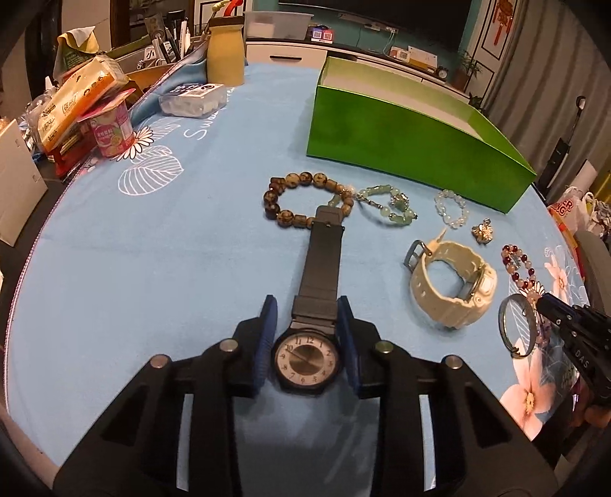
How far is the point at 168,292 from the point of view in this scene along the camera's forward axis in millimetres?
122

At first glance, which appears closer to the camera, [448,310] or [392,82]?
[448,310]

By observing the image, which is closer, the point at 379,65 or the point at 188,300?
the point at 188,300

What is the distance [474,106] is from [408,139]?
2.740 metres

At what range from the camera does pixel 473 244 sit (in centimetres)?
18.2

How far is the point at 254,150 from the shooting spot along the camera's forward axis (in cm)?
21.4

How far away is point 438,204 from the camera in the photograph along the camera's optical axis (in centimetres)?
20.2

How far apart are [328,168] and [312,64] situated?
5.677 ft

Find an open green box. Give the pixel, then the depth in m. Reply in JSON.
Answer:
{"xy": [412, 149], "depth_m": 0.191}

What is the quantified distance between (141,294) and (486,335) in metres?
0.244

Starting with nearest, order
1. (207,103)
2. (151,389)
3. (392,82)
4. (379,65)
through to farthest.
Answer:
(151,389), (207,103), (392,82), (379,65)

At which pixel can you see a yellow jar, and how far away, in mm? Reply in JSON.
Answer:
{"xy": [225, 52], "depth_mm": 276}

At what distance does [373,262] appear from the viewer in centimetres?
15.5

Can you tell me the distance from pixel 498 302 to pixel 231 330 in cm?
21.0

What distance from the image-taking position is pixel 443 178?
0.686ft

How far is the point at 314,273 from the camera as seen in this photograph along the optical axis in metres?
0.123

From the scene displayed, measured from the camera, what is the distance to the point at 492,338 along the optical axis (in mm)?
128

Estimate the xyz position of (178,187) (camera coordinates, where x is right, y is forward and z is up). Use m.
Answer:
(-0.107, 0.173, 0.047)

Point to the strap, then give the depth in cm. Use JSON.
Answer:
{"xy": [323, 260], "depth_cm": 12.9}

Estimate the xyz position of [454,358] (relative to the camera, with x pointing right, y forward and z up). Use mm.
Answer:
(55, 66, -43)

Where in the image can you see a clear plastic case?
(193, 99)

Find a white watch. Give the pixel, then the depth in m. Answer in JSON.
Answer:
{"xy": [453, 285], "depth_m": 0.152}

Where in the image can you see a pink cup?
(113, 132)
